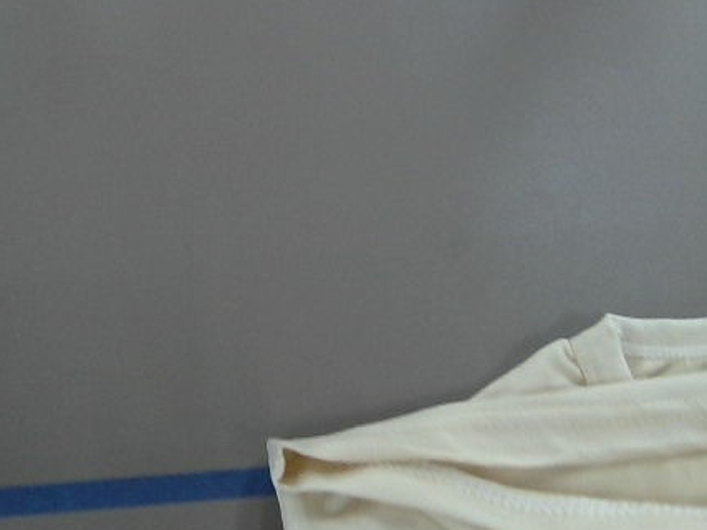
Range to the shirt seen at 605,504? In inches, please. Return JSON.
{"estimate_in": 10.9}
Range to point 530,289? In inches, please. Return JSON.
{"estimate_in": 12.2}
Range to point 164,202? In inches, please. Return JSON.
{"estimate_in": 12.2}
Range to point 181,360? In inches, please. Return JSON.
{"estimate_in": 11.2}
Range to point 447,85? In inches, please. Return JSON.
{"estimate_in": 13.5}
